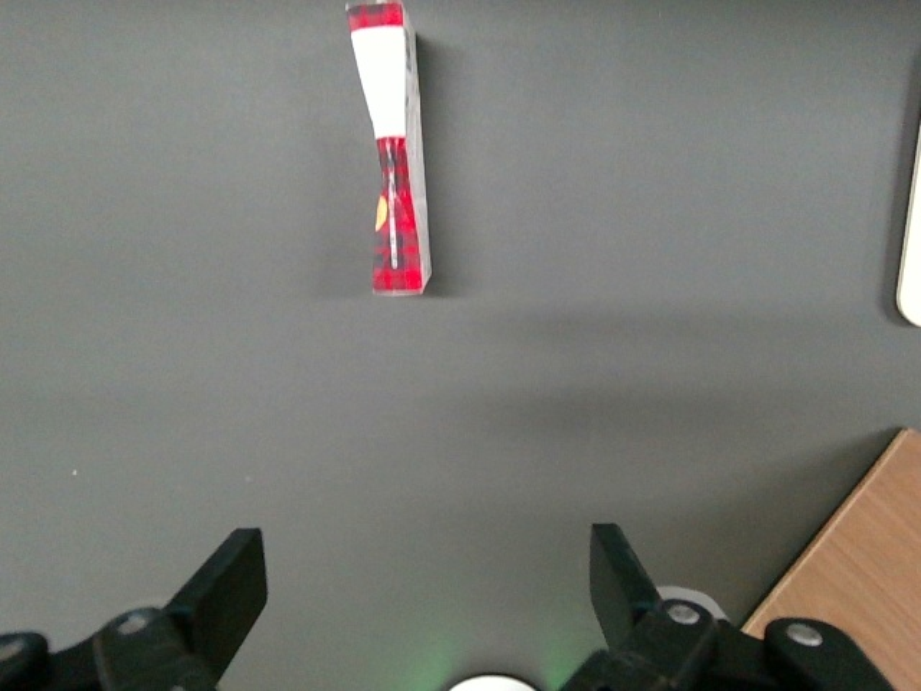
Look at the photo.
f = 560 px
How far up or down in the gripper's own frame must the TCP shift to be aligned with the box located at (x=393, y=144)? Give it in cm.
Move 16.2 cm up.
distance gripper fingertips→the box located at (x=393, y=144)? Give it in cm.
It measures 32.2 cm.
